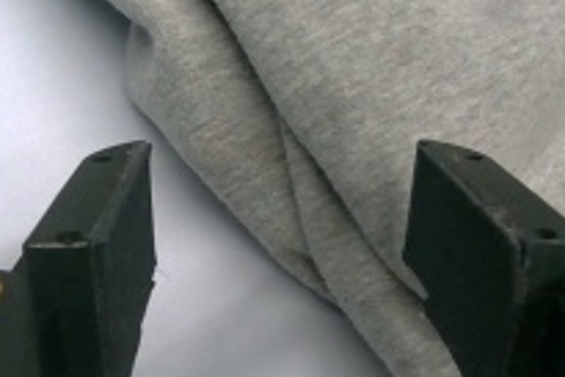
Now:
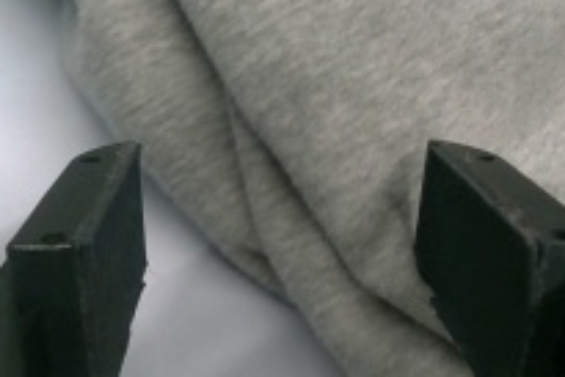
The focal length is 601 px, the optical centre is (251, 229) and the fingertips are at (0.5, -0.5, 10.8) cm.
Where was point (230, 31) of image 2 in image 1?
[279, 61]
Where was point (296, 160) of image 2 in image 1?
[334, 169]
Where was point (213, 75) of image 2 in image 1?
[266, 98]
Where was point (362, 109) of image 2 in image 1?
[392, 123]
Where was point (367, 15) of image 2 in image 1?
[397, 47]
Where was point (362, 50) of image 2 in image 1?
[392, 76]
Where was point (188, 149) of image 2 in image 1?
[244, 161]
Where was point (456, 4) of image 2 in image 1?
[473, 40]
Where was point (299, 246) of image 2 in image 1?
[341, 243]
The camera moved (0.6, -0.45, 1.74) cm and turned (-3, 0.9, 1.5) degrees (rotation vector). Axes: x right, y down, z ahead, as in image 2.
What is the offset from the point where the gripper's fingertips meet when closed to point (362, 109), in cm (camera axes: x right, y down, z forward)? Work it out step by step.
Match in image 1: (392, 123)
Lens distortion: too large to triangulate
Depth by eye ~ 11.2 cm
Right of the camera = (x - centre x) * depth / focal length = (362 - 251) * 11.2 / 601 = 2.1 cm
Down from the camera = (y - centre y) * depth / focal length = (109 - 229) * 11.2 / 601 = -2.2 cm
From the fingertips = (right, down, depth) - fingertips = (2.1, -2.2, 11.2) - (0.5, -0.5, 10.8) = (1.6, -1.7, 0.4) cm
Is that point where the fingertips would close? maybe
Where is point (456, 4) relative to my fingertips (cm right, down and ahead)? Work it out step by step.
Match in image 1: (473, 40)
Lens distortion: small
With the camera's turn undone = (473, 40) rotated by (3, -0.9, -1.5) degrees = (461, 0)
Parallax in x = 461 - 456 = 5 px, too small to triangulate
Depth by eye ~ 12.7 cm
Right of the camera = (x - centre x) * depth / focal length = (456 - 251) * 12.7 / 601 = 4.3 cm
Down from the camera = (y - centre y) * depth / focal length = (4 - 229) * 12.7 / 601 = -4.8 cm
From the fingertips = (right, down, depth) - fingertips = (4.3, -4.8, 12.7) - (0.5, -0.5, 10.8) = (3.8, -4.3, 1.9) cm
Is that point where the fingertips would close? no
